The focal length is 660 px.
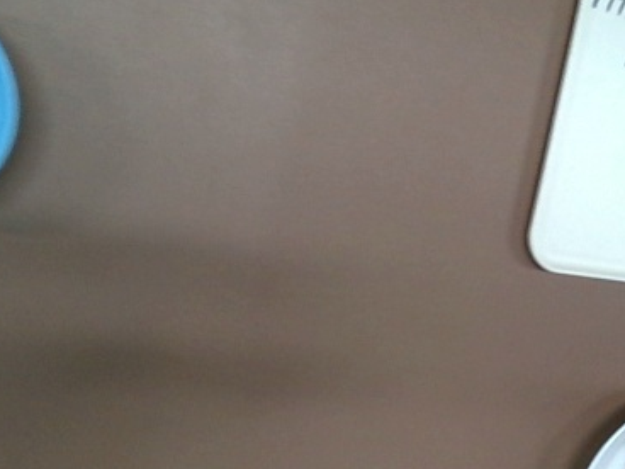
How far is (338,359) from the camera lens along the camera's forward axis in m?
0.523

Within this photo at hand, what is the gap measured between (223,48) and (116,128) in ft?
0.293

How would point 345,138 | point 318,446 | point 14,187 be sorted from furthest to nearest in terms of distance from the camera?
point 318,446 → point 345,138 → point 14,187

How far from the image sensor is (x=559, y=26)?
20.40 inches

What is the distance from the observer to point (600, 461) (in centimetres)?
57.4

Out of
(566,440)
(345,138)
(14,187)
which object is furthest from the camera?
(566,440)

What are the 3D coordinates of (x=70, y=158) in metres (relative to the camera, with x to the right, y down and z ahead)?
(-0.157, -0.048, 0.458)

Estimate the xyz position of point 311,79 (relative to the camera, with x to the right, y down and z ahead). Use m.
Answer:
(0.001, -0.109, 0.483)

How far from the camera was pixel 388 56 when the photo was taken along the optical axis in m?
0.493

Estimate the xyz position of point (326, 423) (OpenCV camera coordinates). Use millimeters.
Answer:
(12, 155, 530)

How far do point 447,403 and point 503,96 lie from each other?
10.25 inches

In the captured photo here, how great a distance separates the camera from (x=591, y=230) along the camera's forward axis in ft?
1.819

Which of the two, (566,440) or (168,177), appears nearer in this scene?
(168,177)

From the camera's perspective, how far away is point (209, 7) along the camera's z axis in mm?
462

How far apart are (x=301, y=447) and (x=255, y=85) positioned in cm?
28.3

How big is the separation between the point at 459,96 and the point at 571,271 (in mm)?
185

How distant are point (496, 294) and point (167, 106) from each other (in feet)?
0.978

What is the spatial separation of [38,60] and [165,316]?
0.607 ft

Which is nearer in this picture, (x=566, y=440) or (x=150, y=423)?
(x=150, y=423)

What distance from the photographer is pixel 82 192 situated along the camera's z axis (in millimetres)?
463

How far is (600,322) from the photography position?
57.5 centimetres

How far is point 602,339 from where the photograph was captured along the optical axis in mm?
578
